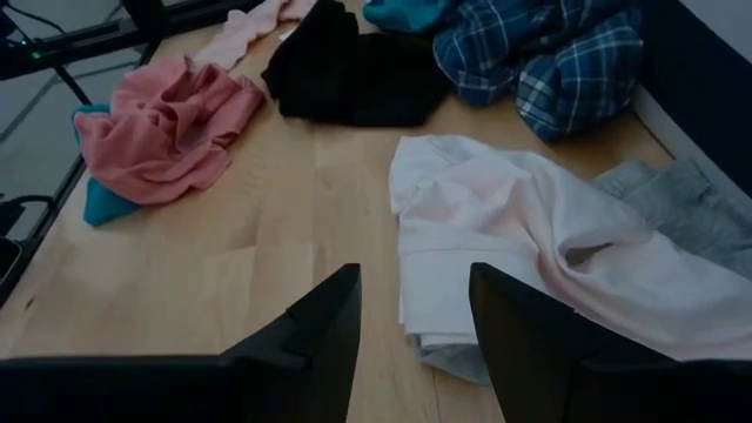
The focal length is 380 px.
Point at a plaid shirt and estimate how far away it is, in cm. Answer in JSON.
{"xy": [555, 48], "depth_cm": 29.0}
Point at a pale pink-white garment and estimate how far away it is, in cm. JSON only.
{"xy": [249, 25], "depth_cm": 51.1}
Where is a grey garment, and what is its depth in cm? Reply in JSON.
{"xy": [685, 209], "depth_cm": 21.4}
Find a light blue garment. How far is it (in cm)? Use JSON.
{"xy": [106, 207], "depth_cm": 32.1}
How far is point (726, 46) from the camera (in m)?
0.189
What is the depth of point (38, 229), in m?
0.335
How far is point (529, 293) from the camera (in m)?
0.084
